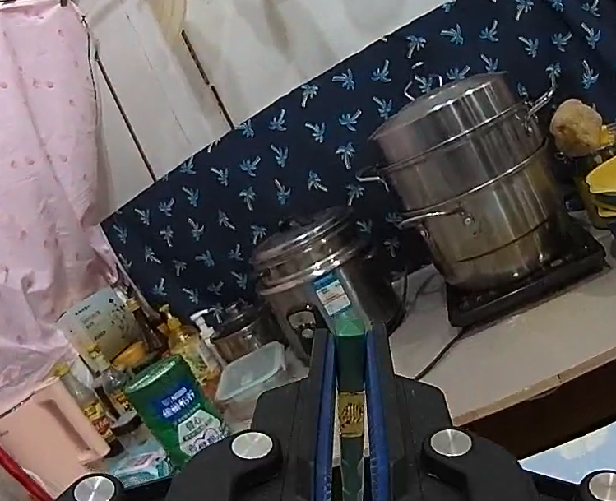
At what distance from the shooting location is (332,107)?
111.7 centimetres

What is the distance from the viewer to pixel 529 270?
77.0cm

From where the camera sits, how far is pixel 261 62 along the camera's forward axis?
1242 mm

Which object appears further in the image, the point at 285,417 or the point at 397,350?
the point at 397,350

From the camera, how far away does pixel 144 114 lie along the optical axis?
4.447 ft

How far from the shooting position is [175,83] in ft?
4.30

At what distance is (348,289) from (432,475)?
87.8cm

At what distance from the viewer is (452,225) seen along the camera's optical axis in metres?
0.78

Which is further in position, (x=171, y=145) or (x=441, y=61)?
(x=171, y=145)

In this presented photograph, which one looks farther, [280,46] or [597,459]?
[280,46]

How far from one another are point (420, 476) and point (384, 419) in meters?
0.01

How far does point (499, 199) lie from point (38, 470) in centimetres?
84.9

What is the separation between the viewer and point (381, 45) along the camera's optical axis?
1.05 metres

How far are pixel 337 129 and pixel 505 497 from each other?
3.640ft

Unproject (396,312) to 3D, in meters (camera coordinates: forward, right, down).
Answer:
(1.005, 0.176, 0.124)

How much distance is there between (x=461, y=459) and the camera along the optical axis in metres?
0.07

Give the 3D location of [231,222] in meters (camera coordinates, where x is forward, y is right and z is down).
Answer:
(1.270, -0.192, -0.069)
